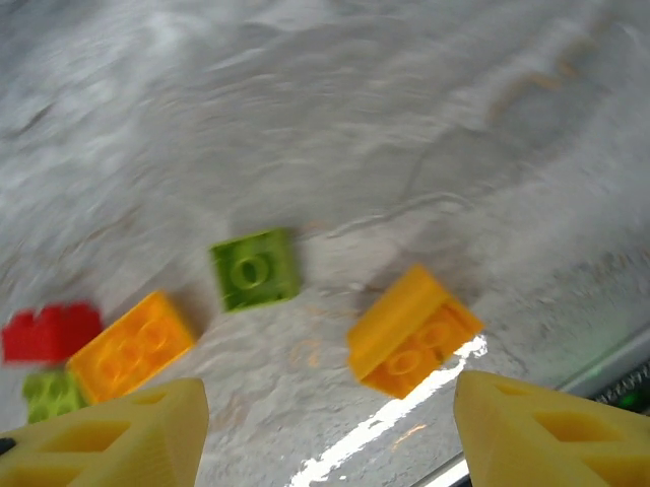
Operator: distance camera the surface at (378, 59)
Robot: approximately 175 mm
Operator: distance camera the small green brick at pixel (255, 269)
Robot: approximately 171 mm
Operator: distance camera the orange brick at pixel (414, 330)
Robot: approximately 148 mm
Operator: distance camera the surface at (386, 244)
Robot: approximately 180 mm
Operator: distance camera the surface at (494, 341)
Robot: approximately 173 mm
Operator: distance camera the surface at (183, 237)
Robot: approximately 201 mm
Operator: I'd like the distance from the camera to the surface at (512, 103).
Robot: approximately 165 mm
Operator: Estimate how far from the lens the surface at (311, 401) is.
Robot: approximately 192 mm
